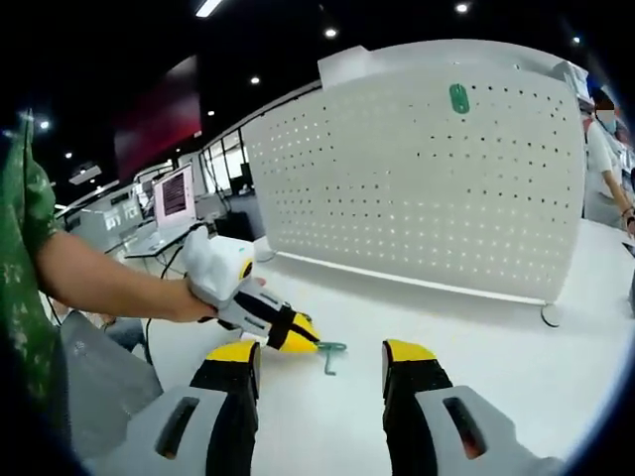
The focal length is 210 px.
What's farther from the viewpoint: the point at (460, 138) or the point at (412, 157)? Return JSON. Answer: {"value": "point at (412, 157)"}
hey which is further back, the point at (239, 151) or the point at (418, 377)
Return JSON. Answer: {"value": "point at (239, 151)"}
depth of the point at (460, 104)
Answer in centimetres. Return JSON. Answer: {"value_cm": 19.1}
